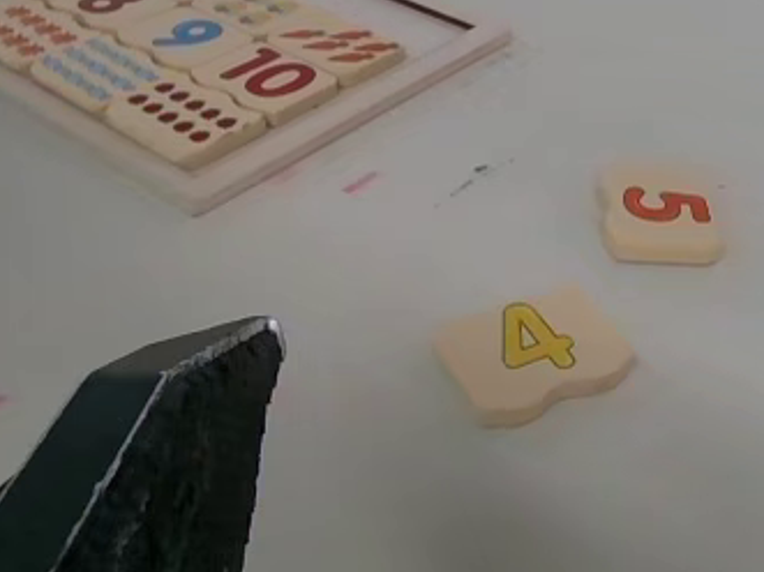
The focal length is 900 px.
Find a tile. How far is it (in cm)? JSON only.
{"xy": [522, 358], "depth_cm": 18.3}
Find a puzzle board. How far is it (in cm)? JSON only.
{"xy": [425, 42], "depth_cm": 28.4}
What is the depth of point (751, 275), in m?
0.208
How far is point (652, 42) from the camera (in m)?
0.295
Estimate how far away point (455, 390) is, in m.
0.177
